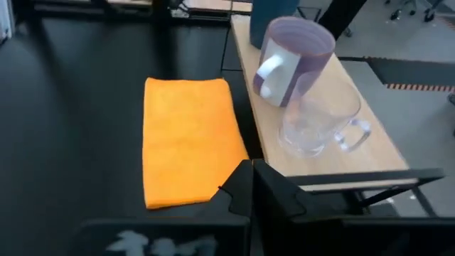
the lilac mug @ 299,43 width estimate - 7.7 cm.
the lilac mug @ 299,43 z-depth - 31.1 cm.
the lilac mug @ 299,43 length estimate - 11.9 cm.
